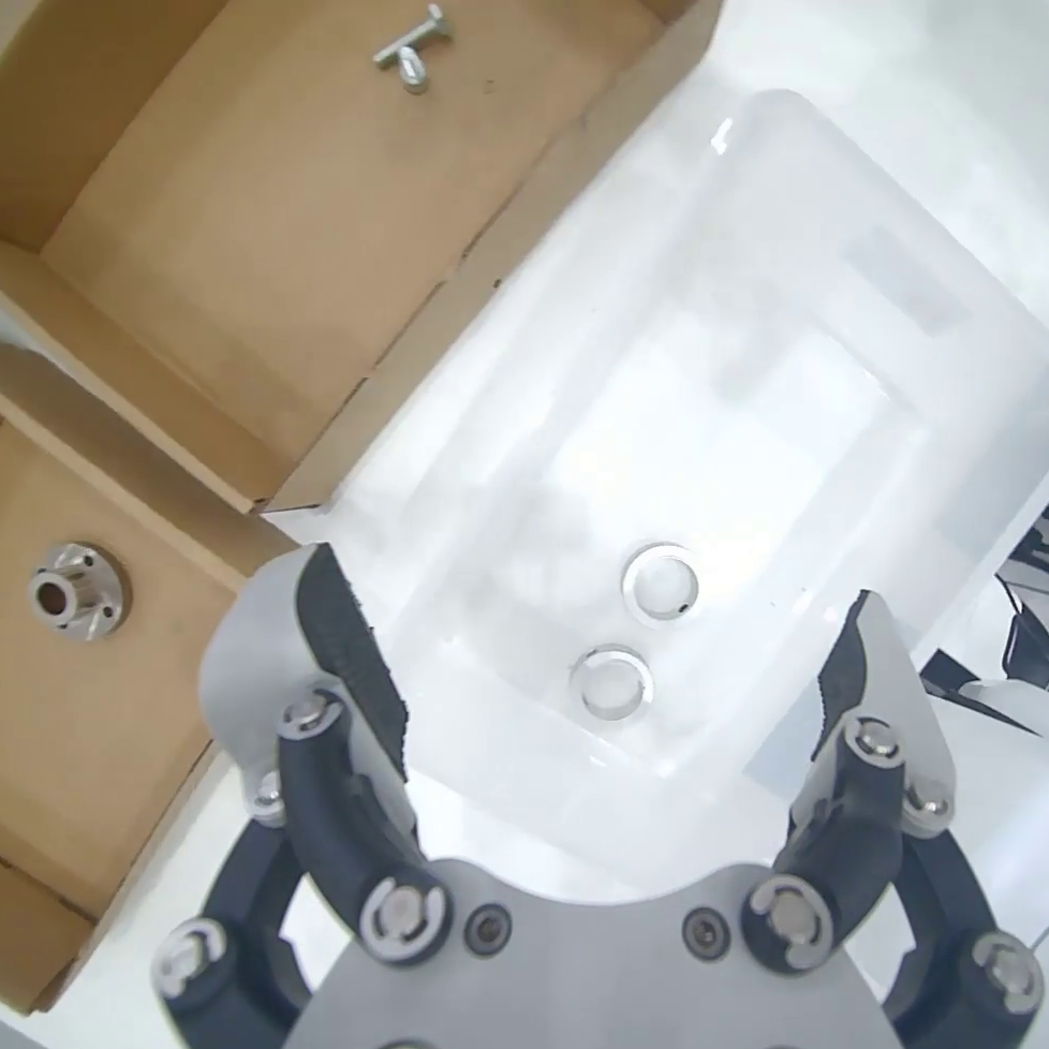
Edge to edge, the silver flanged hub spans 5.4 cm.
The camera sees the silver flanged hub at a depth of 26.4 cm.
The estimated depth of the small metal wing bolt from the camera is 22.9 cm.
